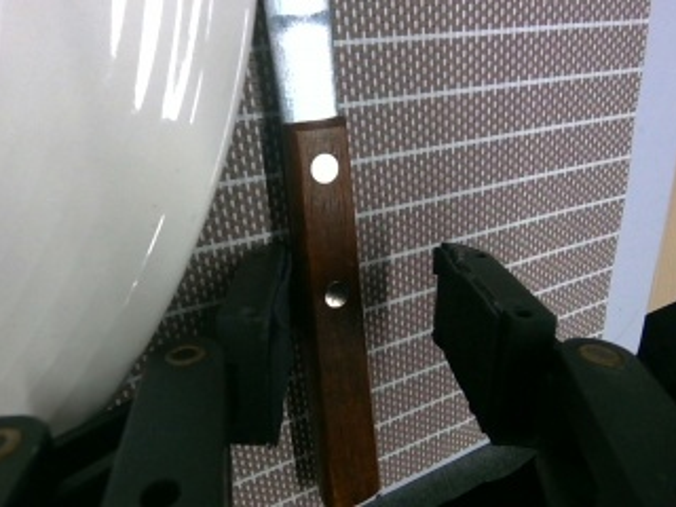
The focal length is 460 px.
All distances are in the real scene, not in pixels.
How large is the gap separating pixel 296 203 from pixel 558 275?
0.105m

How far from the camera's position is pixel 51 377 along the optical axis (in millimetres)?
57

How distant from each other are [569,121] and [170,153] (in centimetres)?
11.8

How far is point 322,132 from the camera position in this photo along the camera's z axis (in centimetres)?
7.7

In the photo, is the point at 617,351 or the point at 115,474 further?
the point at 617,351

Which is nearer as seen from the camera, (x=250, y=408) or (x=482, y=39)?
(x=250, y=408)

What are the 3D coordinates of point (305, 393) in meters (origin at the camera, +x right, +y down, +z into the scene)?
(-0.007, 0.031, 0.101)

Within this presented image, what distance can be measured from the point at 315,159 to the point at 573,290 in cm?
11.6

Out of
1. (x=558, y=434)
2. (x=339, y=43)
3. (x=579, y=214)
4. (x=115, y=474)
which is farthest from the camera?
(x=579, y=214)

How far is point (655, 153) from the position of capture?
152 millimetres

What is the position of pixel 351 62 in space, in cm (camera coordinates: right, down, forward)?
(0.3, -4.1, 9.9)

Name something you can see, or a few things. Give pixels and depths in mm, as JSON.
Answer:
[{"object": "plate", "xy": [26, 212], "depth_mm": 53}, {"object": "knife", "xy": [330, 307], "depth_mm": 86}, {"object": "striped mat", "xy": [512, 136], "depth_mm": 124}]

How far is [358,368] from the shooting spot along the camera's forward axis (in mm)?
93

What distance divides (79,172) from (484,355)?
0.219 ft

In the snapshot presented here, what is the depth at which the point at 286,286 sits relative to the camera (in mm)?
83

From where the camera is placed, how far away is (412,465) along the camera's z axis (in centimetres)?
14.6

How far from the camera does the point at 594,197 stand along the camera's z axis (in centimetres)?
14.5

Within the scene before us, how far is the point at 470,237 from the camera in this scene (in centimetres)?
12.9
